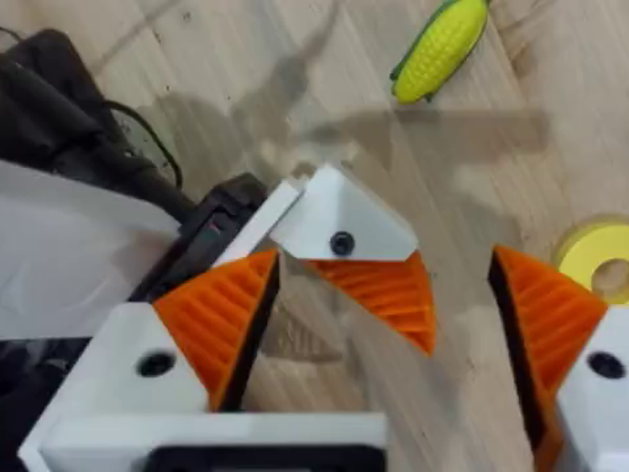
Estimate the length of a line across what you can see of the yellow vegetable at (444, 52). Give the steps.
Physical size ≈ 3.6 cm
Edge pixels: (418, 34), (461, 64)
Apparent size = √((461 − 418)² + (64 − 34)²) = 52 px
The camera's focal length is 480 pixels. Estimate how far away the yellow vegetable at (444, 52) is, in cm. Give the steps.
Depth = focal length × physical size ÷ apparent size = 480 × 3.6 ÷ 52 = 33.2 cm
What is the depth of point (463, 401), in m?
0.409
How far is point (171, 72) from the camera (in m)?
0.365
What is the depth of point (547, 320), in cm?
12.1
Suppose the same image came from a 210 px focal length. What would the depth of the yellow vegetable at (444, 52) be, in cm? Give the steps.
Depth = focal length × physical size ÷ apparent size = 210 × 3.6 ÷ 52 = 14.5 cm
